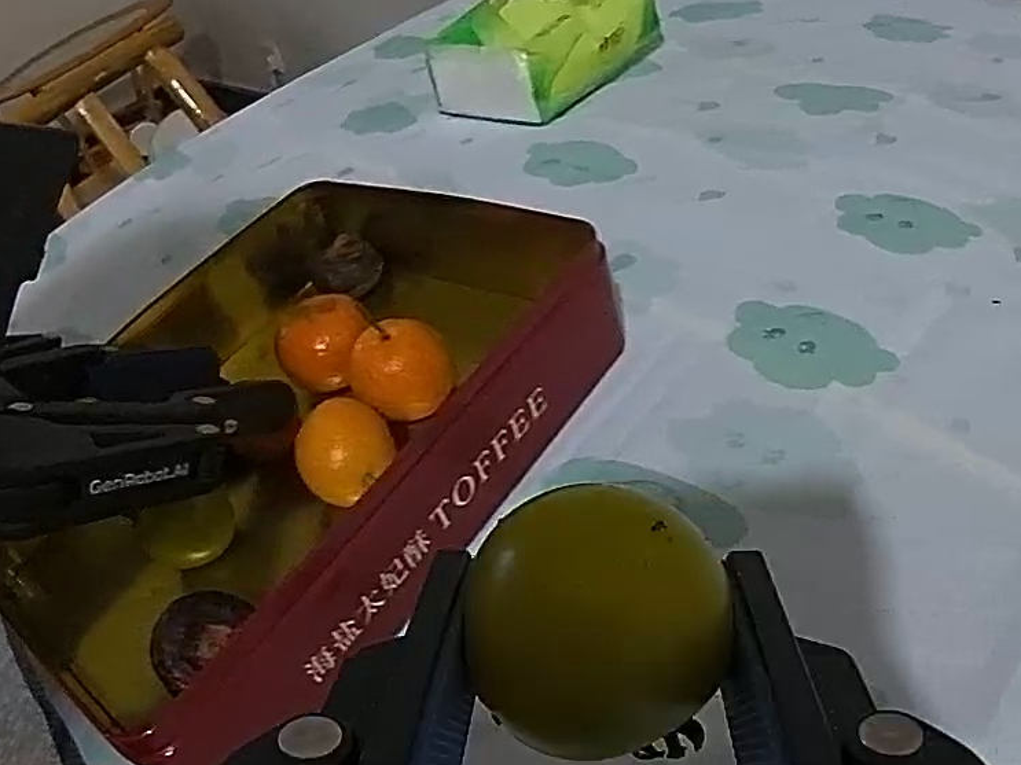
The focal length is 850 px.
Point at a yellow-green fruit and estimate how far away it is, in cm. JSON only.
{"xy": [598, 602], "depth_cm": 9.6}
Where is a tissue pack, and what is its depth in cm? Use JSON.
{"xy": [521, 56], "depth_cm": 46.9}
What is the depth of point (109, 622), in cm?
26.5
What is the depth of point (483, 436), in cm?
26.1
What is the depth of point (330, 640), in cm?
21.9
